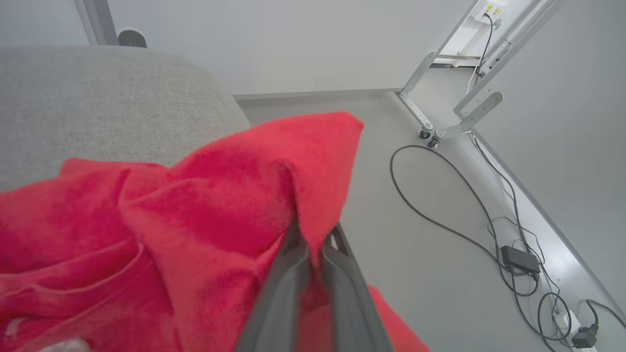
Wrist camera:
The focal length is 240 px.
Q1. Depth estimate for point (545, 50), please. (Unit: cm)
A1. 61.4 cm.

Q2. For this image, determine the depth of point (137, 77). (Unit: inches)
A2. 9.9 in.

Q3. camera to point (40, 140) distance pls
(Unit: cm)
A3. 17.6 cm.

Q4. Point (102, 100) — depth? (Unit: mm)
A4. 218 mm.

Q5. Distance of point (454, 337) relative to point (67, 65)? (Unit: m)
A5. 0.782 m.

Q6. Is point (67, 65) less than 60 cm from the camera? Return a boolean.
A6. True

